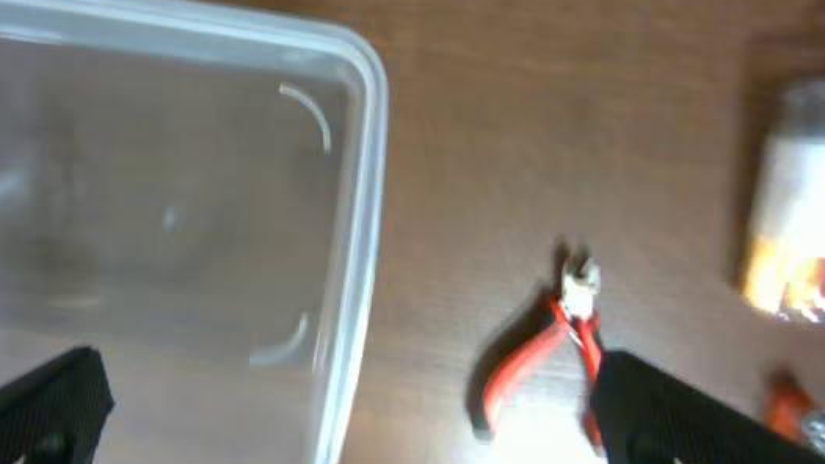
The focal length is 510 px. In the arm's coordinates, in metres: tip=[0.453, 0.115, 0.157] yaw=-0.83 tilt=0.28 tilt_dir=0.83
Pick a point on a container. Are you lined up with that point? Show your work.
Container: at (118, 140)
Spot straight below the gripper: (351, 264)
Gap right in the image ≈ -0.122 m
Gap up in the image ≈ 0.032 m
Image right, in the arm's axes = (cos(yaw), sin(yaw)) = (cos(-0.83), sin(-0.83)) = (0.675, -0.738)
Image up, in the arm's axes = (-sin(yaw), cos(yaw)) = (0.738, 0.675)
Move = gap right * image right + gap up * image up = -0.122 * (0.675, -0.738) + 0.032 * (0.738, 0.675) = (-0.059, 0.112) m
Target = tip + move = (0.453, 0.115) + (-0.059, 0.112) = (0.394, 0.227) m
Distance to move = sqrt((-0.059)^2 + 0.112^2) = 0.127 m
Lined up (within 0.02 m)? 0.127 >= 0.02, so no
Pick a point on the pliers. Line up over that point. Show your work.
Pliers: at (571, 320)
Spot straight below the gripper: (351, 264)
Gap right in the image ≈ 0.112 m
Gap up in the image ≈ -0.057 m
Image right, in the arm's axes = (cos(yaw), sin(yaw)) = (cos(-0.83), sin(-0.83)) = (0.675, -0.738)
Image up, in the arm's axes = (-sin(yaw), cos(yaw)) = (0.738, 0.675)
Move = gap right * image right + gap up * image up = 0.112 * (0.675, -0.738) + (-0.057) * (0.738, 0.675) = (0.034, -0.121) m
Target = tip + move = (0.453, 0.115) + (0.034, -0.121) = (0.487, -0.006) m
Distance to move = sqrt(0.034^2 + (-0.121)^2) = 0.126 m
Lined up before moving (within 0.02 m)? 0.126 >= 0.02, so no
